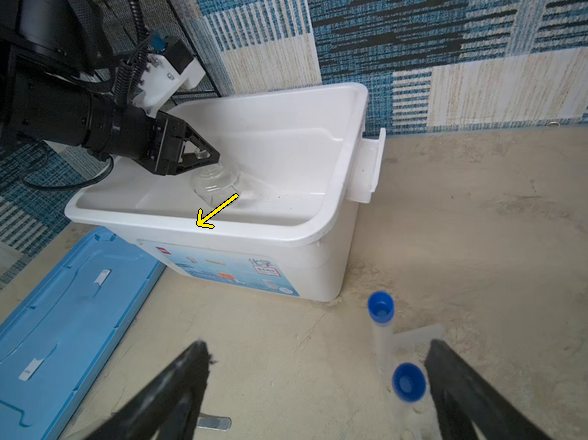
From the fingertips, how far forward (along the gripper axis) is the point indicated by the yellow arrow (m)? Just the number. 0.128
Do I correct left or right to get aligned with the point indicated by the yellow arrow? left
